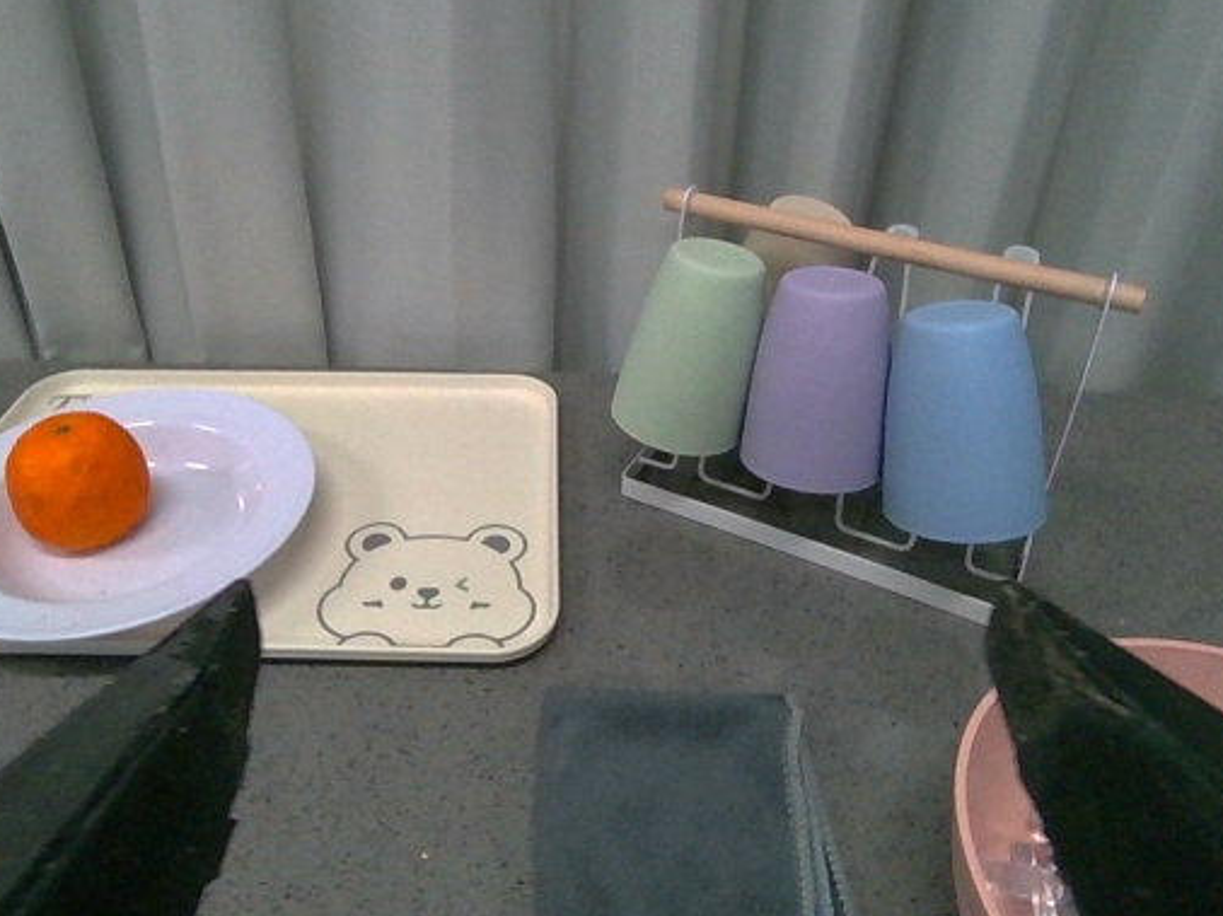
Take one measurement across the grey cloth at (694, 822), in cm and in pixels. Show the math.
Actual span: about 12.2 cm
Edges: (535, 820), (827, 825)
Apparent span = sqrt((827 - 535)^2 + (825 - 820)^2) = 292 px
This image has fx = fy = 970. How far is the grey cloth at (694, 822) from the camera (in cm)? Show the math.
Distance = focal length * actual span / apparent span = 970 * 12.2 / 292 = 40.5 cm
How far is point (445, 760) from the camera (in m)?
0.44
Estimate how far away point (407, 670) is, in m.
0.49
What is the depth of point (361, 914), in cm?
37.4
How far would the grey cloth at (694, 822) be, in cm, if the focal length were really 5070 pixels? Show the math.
Distance = focal length * actual span / apparent span = 5070 * 12.2 / 292 = 211.8 cm
